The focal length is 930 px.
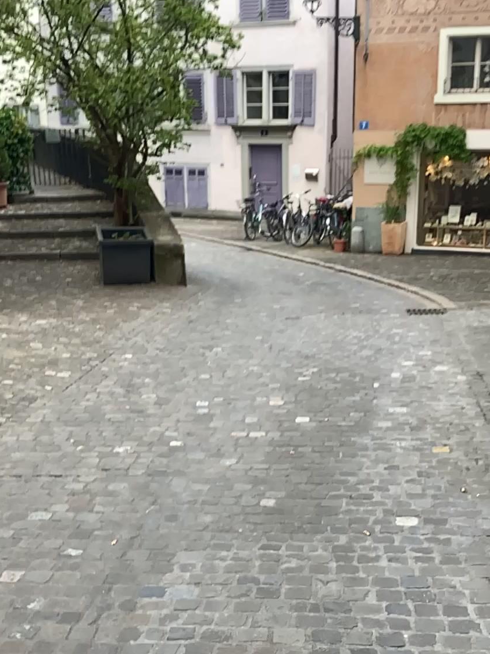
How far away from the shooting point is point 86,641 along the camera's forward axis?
113 inches

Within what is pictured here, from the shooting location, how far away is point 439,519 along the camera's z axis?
3800mm

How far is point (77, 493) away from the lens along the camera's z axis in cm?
424

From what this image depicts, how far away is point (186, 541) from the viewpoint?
3.64 m

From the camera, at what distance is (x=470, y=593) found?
312 centimetres

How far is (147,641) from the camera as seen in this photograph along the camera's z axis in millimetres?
2870

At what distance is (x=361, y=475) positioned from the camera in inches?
174

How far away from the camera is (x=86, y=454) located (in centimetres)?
485
